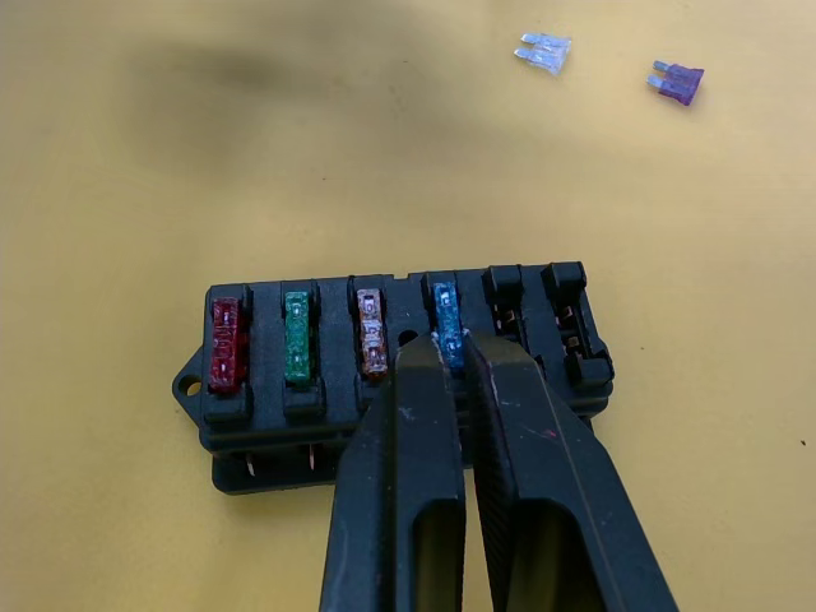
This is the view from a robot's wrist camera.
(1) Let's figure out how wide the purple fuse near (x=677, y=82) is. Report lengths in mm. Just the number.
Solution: 17
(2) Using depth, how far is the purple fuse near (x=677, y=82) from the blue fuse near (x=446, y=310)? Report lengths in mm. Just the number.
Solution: 143
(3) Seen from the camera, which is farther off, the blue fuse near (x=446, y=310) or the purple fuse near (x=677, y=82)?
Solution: purple fuse
